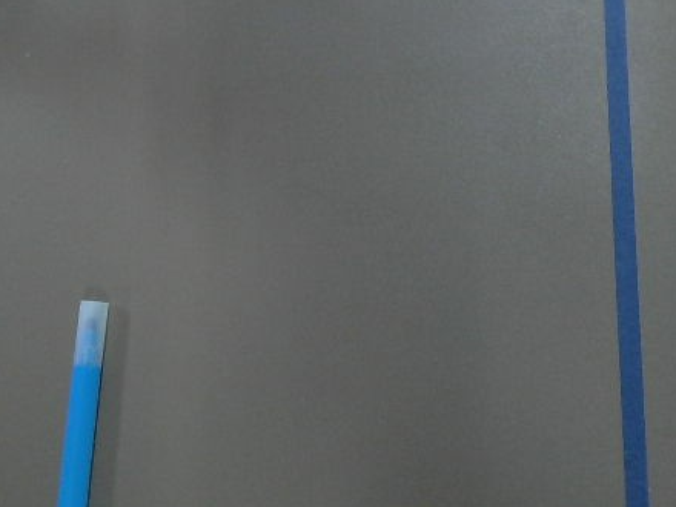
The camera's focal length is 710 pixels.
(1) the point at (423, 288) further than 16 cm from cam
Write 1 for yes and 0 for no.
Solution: 1
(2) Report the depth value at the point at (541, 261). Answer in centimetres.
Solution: 35.7 cm
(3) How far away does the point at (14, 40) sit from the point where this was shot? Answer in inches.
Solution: 16.9 in
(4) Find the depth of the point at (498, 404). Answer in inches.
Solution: 13.8 in
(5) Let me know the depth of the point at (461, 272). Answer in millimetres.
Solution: 363 mm
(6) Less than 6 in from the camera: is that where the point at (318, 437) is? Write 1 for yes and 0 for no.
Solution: 0
